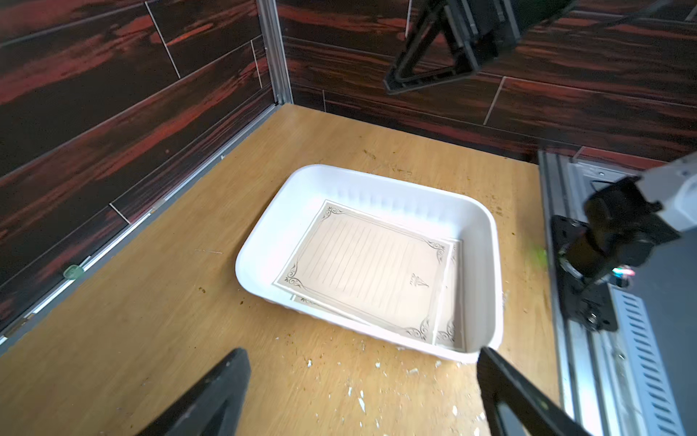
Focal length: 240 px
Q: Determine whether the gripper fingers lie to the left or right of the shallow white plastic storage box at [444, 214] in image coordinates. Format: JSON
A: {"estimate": "left"}
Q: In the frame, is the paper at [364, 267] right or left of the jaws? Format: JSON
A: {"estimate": "right"}
